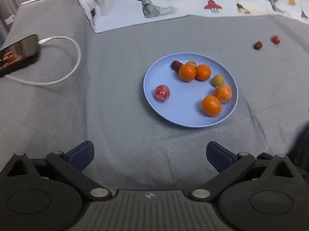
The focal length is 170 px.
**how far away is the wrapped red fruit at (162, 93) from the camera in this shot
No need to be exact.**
roughly 0.34m

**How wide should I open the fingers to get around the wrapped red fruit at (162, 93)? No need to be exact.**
roughly 0.03m

